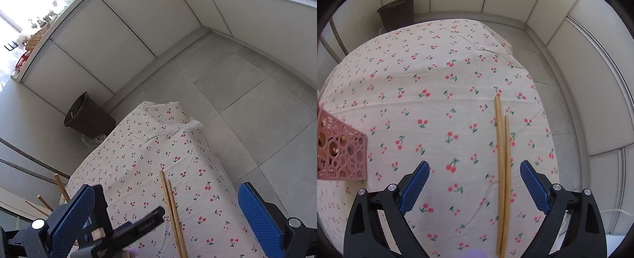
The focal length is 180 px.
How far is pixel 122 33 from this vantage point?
1.019 m

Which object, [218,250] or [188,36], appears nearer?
[218,250]

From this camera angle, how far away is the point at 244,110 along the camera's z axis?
0.655 metres

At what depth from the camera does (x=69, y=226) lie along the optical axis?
0.074 meters

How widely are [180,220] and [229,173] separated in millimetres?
324

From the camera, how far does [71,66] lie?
1066 millimetres

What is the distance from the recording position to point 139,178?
17.28 inches

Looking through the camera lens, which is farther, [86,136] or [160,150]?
[86,136]

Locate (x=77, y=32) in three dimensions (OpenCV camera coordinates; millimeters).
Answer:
(-515, -612, 931)

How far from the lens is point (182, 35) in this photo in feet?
3.671

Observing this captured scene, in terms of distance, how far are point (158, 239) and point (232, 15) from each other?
2.800 feet

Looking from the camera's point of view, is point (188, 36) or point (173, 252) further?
point (188, 36)

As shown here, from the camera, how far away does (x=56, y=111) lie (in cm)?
121.8

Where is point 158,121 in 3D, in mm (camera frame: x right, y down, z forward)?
(2, -23, 520)

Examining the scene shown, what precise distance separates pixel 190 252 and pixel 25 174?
860 millimetres

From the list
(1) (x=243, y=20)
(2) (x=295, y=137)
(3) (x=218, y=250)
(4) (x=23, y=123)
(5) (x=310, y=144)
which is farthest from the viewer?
(4) (x=23, y=123)

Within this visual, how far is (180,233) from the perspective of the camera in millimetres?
292

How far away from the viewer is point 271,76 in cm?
64.5

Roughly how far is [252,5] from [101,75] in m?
1.019

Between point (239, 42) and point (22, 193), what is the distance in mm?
1367

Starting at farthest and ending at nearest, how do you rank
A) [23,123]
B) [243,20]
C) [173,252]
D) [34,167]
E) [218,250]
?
[23,123]
[34,167]
[243,20]
[173,252]
[218,250]

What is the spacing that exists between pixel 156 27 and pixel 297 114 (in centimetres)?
96.6

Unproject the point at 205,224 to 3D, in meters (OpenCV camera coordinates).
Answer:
(0.081, 0.169, 0.279)
